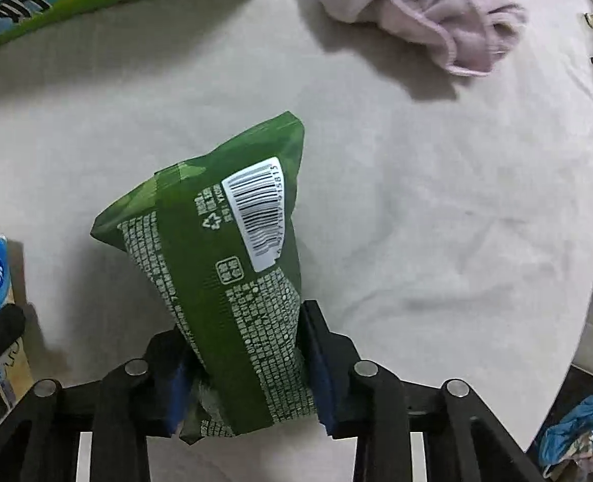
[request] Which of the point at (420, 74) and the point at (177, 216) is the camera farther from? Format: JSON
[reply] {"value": "point at (420, 74)"}
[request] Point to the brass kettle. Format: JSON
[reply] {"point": null}
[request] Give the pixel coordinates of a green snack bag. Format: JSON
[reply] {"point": [222, 259]}
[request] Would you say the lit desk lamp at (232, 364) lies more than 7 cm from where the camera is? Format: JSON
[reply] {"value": null}
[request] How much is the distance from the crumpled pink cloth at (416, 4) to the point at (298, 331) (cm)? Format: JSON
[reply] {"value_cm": 13.6}
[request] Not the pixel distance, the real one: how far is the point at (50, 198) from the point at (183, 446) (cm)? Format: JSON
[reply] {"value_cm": 13.3}
